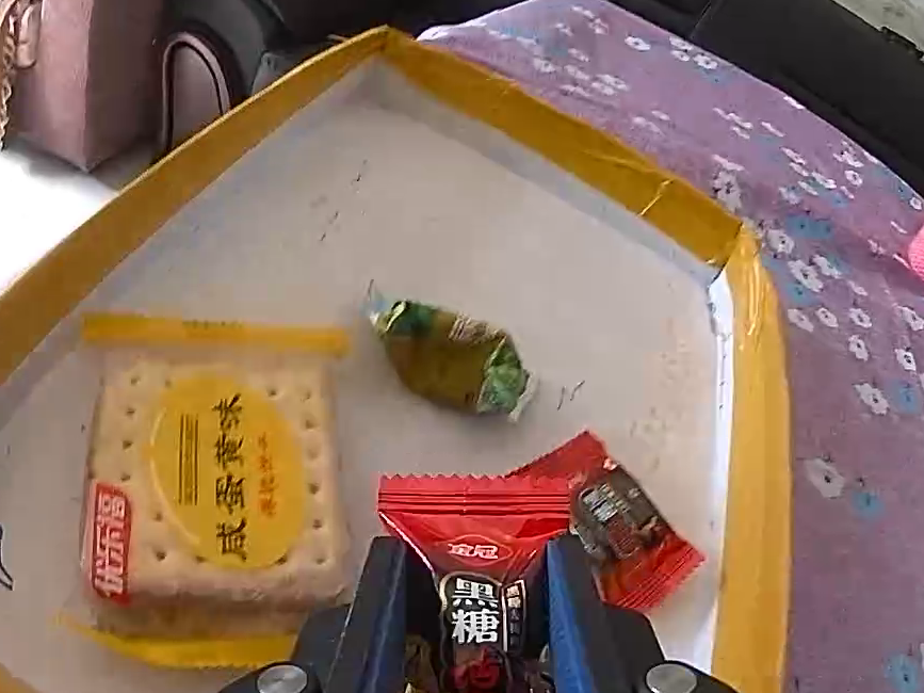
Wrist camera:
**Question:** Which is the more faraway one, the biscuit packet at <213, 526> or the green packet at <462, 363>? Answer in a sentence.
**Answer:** Out of the biscuit packet at <213, 526> and the green packet at <462, 363>, the one further from the camera is the green packet.

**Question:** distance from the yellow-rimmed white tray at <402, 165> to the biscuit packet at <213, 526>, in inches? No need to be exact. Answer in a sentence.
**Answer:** The 3D distance between the yellow-rimmed white tray at <402, 165> and the biscuit packet at <213, 526> comes to 8 inches.

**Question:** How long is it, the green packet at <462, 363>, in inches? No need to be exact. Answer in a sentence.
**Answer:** The maximum extent of the green packet at <462, 363> is roughly 2 inches.

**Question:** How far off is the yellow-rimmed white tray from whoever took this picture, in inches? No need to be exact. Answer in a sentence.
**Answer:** The yellow-rimmed white tray lies at roughly 11 inches from the camera.

